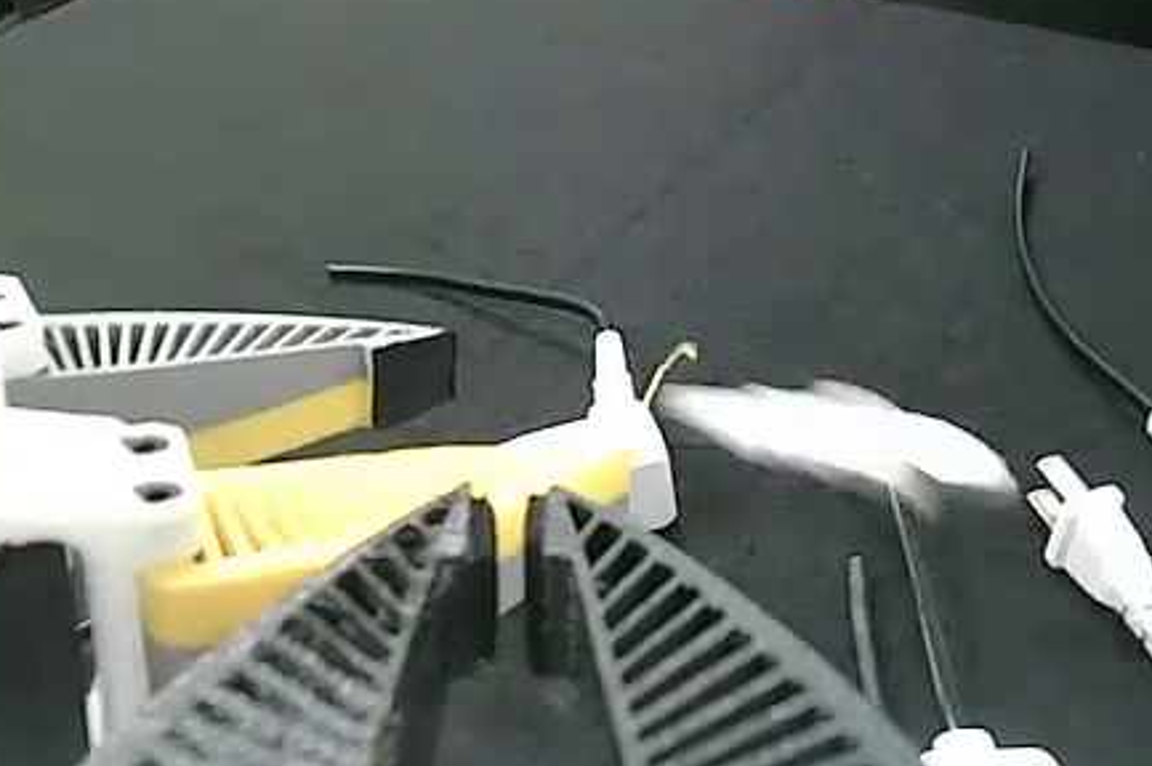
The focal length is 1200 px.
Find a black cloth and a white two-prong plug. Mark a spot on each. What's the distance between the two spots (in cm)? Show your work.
Black cloth: pixel (770, 168), depth ~ 40.2 cm
White two-prong plug: pixel (1094, 546), depth ~ 27.0 cm
Difference in the image plane ~ 11.2 cm
Depth difference = 40.2 - 27.0 = 13.2 cm
Total distance = sqrt(difference in the image plane**2 + depth difference**2) = sqrt(11.2**2 + 13.2**2) = 17.3 cm
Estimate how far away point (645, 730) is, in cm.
9.3
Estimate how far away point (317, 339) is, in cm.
18.7
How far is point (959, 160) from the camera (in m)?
0.388
